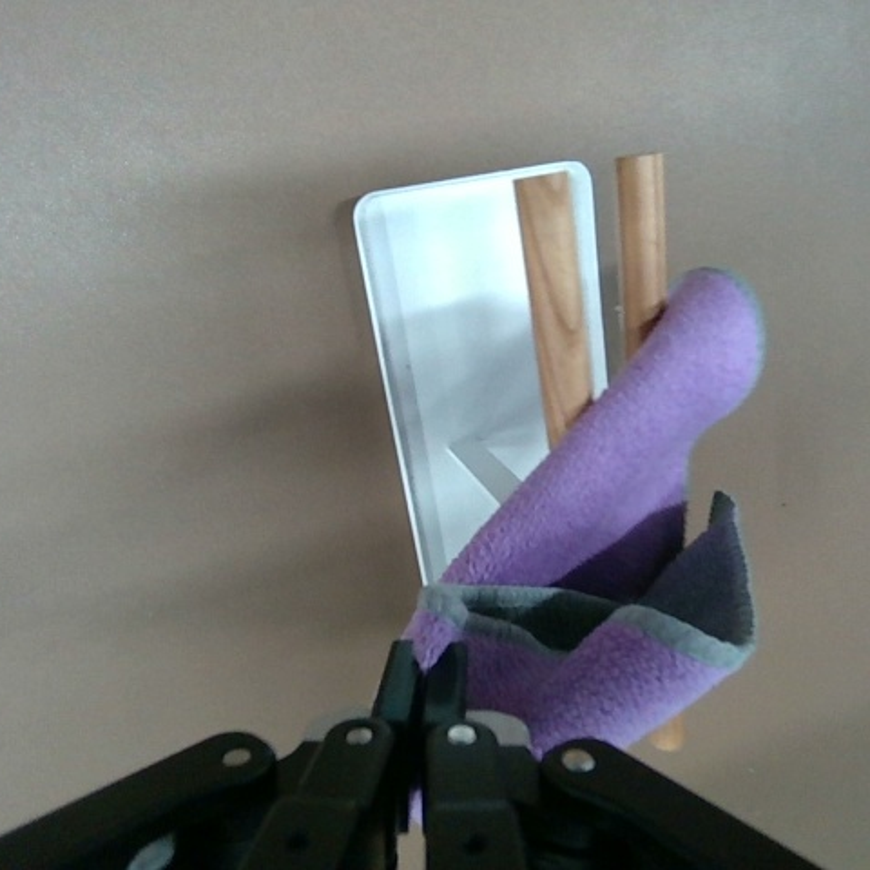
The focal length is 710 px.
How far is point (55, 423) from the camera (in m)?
0.29
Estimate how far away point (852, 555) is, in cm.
44.0
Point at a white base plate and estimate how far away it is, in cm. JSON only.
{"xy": [439, 245], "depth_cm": 30.3}
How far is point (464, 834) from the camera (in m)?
0.09
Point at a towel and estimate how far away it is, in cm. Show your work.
Location: (597, 624)
Opposite edges: (553, 450), (752, 615)
Apparent size = √((752 - 553)² + (615 - 450)²) = 259 px
Physical size ≈ 6.5 cm
Depth = focal length × physical size / apparent size = 710 × 6.5 / 259 = 17.8 cm
